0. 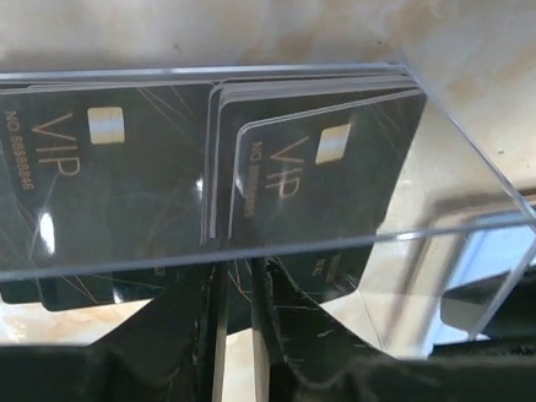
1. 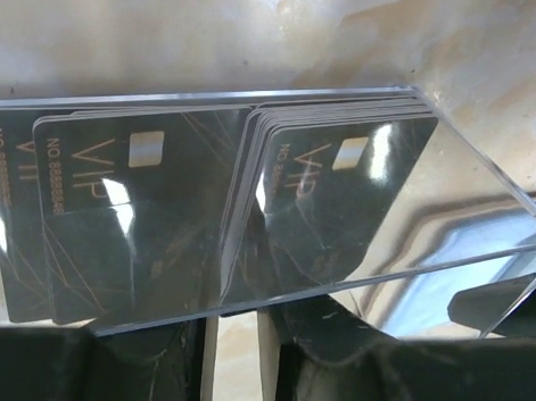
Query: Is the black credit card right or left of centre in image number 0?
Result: left
